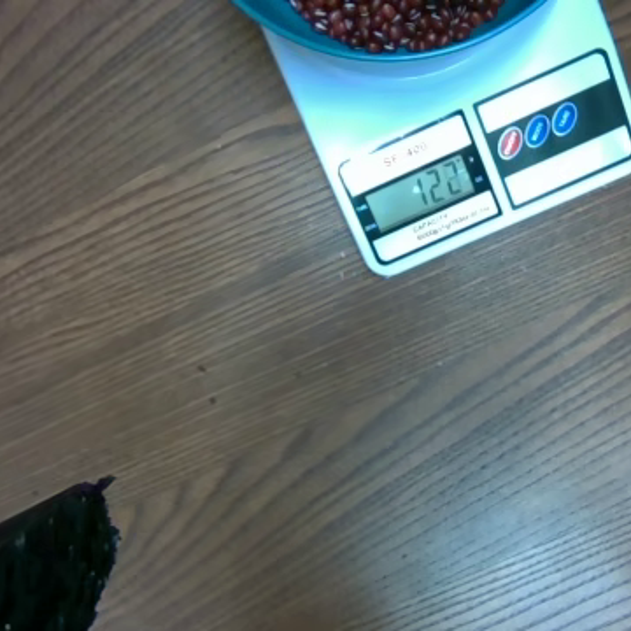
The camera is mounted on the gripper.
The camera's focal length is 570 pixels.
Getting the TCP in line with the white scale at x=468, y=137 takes 3.9 cm to the right and 2.8 cm up.
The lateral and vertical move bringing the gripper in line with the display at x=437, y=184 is 2.4 cm to the right and 0.5 cm up.
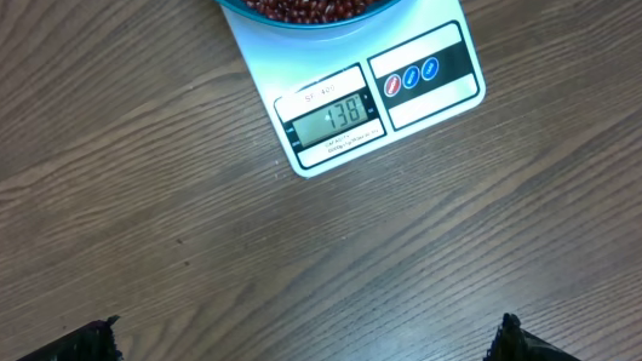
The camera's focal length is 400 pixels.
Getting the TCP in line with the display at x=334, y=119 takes 1.8 cm to the right and 0.2 cm up.
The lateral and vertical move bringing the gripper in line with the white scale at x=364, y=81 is 3.9 cm to the right and 2.8 cm up.
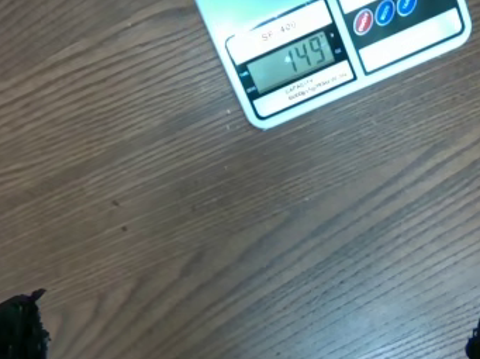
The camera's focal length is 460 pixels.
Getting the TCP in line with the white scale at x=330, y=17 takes 3.9 cm to the right and 2.8 cm up.
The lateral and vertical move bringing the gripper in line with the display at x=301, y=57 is 2.2 cm to the right and 0.4 cm up.
